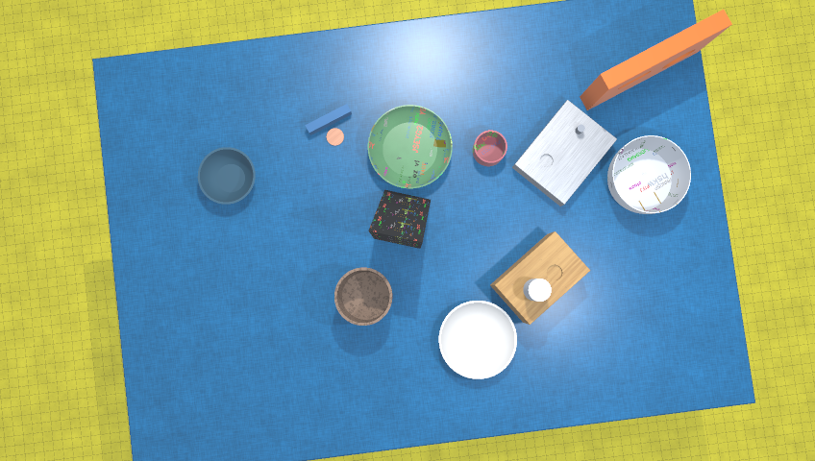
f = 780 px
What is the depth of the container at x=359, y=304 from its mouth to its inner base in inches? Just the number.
2.6
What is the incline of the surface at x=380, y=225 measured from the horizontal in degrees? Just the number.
66
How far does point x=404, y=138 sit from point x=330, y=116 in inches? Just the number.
4.4
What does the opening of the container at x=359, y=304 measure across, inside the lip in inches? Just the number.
2.8
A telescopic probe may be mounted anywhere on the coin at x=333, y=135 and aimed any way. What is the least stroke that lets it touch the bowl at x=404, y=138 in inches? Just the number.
1.8
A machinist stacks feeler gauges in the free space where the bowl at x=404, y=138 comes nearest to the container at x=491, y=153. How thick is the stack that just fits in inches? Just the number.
1.2
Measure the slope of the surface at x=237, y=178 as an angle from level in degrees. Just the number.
0
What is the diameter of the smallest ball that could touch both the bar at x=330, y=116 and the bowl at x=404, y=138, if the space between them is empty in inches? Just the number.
1.6
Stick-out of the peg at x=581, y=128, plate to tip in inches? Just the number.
0.7
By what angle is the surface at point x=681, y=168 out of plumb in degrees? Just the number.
5
